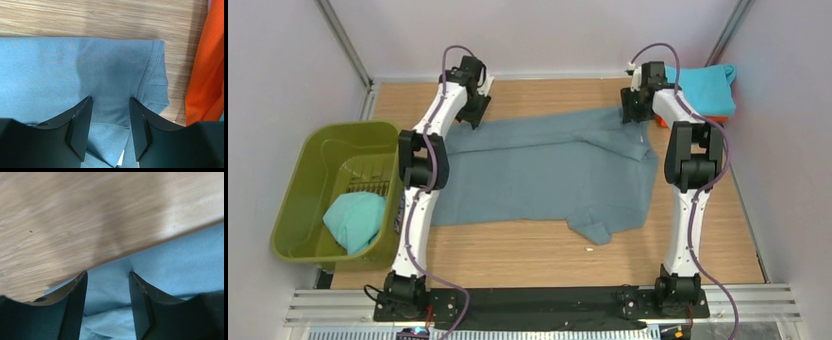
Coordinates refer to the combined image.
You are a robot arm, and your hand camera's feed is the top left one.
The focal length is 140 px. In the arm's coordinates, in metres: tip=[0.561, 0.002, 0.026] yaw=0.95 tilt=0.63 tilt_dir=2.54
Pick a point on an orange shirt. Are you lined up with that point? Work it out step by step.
Orange shirt: pixel (206, 62)
Where the gripper would land if lowered straight down: (109, 98)
Gap right in the image ≈ 0.087 m
Gap up in the image ≈ 0.043 m
Image right, in the arm's axes = (cos(yaw), sin(yaw)) = (cos(0.95), sin(0.95)) = (0.582, 0.813)
Image up, in the arm's axes = (-sin(yaw), cos(yaw)) = (-0.813, 0.582)
Move = gap right · image right + gap up · image up = 0.087 · (0.582, 0.813) + 0.043 · (-0.813, 0.582) = (0.016, 0.096) m
Goal = tip + move = (0.561, 0.002) + (0.016, 0.096) = (0.577, 0.098) m
Distance to move = √(0.016² + 0.096²) = 0.097 m
Lined up (within 0.02 m)? 0.097 ≥ 0.02, so no
